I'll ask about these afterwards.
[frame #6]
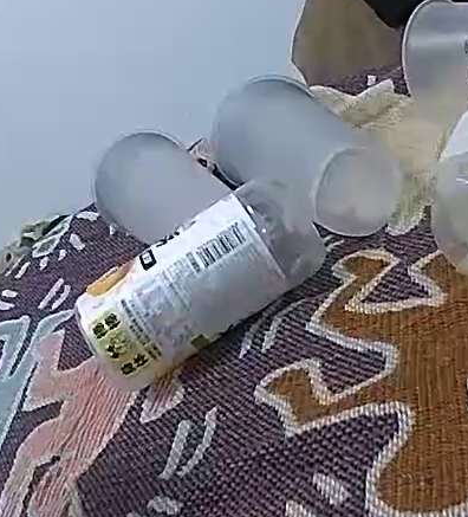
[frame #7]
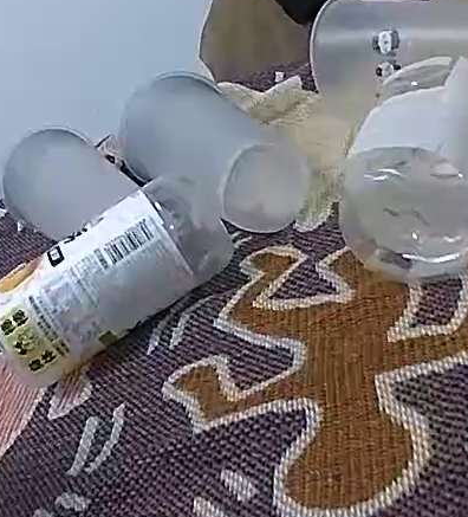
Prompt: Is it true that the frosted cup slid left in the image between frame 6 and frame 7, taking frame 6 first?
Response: yes

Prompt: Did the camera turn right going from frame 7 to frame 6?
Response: no

